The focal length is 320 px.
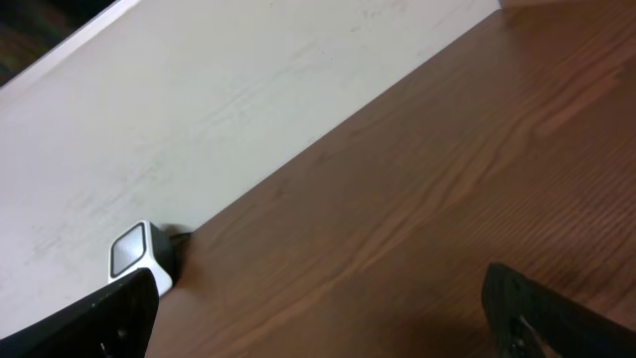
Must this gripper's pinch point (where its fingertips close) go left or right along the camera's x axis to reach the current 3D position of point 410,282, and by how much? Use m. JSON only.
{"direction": "right", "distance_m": 0.083}

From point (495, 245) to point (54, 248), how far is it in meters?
0.698

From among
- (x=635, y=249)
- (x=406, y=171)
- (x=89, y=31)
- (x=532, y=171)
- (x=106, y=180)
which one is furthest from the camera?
(x=106, y=180)

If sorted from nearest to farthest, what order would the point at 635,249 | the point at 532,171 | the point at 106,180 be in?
the point at 635,249, the point at 532,171, the point at 106,180

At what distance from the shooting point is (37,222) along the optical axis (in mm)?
553

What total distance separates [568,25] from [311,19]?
0.373 metres

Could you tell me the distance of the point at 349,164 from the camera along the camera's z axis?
489mm

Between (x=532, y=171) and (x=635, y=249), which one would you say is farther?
(x=532, y=171)

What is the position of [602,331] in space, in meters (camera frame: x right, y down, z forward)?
(0.053, 0.028, 0.059)

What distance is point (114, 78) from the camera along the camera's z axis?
0.502 metres

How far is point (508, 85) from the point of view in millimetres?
413

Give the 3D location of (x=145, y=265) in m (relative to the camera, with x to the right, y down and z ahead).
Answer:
(-0.256, 0.132, 0.484)

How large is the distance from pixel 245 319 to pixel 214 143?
1.064 ft

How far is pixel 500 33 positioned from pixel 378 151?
305 mm

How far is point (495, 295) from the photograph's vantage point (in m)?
0.089

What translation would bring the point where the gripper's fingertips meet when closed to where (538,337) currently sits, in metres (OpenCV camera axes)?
(0.055, 0.005, -0.016)

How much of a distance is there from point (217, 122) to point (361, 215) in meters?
0.321

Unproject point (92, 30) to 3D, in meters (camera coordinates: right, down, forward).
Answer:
(-0.334, -0.221, 0.480)

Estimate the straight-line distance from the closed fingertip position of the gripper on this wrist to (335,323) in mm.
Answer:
219

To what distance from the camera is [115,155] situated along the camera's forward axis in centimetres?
54.3

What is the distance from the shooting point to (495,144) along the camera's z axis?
34.5 cm

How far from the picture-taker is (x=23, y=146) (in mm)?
505

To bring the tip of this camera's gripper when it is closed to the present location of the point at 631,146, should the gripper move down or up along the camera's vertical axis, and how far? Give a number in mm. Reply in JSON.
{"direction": "up", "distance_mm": 60}

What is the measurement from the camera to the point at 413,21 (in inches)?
22.96

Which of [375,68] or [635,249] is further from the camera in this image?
[375,68]

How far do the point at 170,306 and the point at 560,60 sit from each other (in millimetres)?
617

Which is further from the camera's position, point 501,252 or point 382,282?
point 382,282
